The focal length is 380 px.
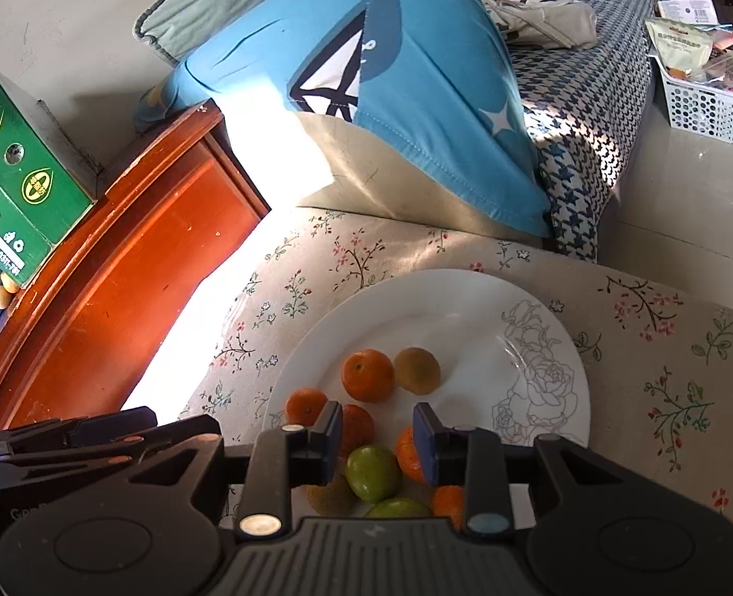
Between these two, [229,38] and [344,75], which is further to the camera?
[229,38]

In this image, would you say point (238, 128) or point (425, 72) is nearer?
point (425, 72)

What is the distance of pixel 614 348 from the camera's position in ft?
0.621

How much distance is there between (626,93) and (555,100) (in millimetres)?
298

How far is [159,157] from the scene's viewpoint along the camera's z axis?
0.332 m

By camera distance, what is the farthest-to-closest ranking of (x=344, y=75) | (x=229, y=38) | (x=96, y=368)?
(x=96, y=368)
(x=229, y=38)
(x=344, y=75)

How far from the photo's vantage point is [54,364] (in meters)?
0.306

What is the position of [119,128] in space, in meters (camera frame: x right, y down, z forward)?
(-0.471, -0.330, 0.580)

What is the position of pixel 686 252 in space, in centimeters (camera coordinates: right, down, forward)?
(59.0, -9.5, 53.3)

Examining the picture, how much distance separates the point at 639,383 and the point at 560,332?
0.055 meters

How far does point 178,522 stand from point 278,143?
0.357 m

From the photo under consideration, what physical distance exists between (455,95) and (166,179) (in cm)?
30.7

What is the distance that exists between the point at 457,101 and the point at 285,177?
24.0 centimetres

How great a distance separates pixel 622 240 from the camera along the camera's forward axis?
24.12 inches

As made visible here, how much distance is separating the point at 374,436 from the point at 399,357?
49 mm

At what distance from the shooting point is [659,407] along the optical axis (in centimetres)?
15.7

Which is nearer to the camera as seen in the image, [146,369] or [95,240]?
[95,240]

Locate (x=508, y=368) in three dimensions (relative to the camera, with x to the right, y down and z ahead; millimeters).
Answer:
(81, 39, 209)

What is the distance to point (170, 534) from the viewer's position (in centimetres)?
4.7

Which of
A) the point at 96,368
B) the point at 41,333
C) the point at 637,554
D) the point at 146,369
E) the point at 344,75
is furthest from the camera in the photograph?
the point at 146,369

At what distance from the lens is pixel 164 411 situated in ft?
1.079

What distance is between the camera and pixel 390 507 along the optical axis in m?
0.168

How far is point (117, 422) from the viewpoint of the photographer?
0.181 m
